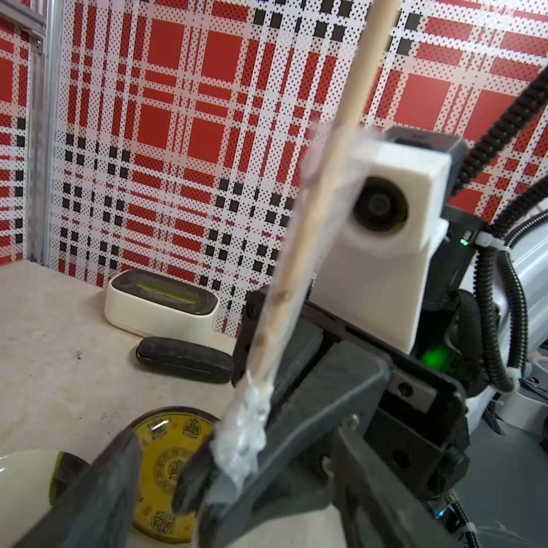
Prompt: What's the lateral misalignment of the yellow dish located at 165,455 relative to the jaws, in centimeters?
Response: 7.6 centimeters to the left

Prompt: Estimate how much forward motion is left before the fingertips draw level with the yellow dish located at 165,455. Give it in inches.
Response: 6.2 inches

